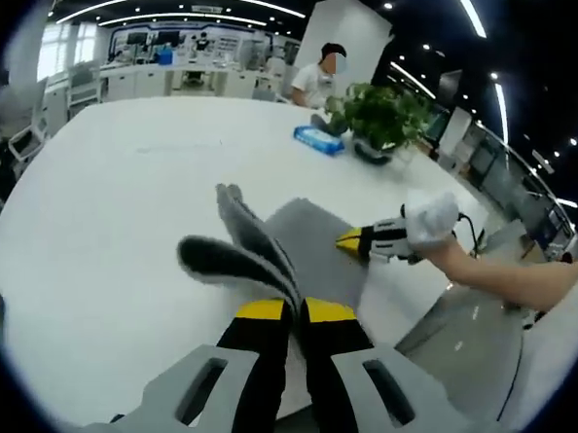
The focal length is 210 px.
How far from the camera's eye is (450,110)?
4.570ft

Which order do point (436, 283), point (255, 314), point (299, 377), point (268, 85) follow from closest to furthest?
point (255, 314) → point (299, 377) → point (436, 283) → point (268, 85)

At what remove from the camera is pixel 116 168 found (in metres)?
0.332

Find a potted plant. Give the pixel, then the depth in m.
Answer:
[381,117], 0.603 m

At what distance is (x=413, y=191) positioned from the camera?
0.238m

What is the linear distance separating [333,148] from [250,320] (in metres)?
0.660

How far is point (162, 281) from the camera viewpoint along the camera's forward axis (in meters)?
0.219

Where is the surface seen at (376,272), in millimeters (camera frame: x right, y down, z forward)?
(155, 101, 336)

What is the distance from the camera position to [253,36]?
4.111 metres

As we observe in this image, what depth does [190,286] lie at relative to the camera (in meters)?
0.230

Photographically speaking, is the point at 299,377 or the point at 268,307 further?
the point at 299,377

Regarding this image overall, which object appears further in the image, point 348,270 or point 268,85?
point 268,85

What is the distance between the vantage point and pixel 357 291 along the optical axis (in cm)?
29.7

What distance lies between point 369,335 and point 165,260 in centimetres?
30.2

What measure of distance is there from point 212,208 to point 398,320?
36.5cm

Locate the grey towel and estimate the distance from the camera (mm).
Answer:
(307, 243), 342 mm

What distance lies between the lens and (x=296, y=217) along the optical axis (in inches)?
15.07

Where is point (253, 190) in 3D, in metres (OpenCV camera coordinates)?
(-0.071, -0.053, 0.410)

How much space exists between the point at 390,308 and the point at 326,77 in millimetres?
1951
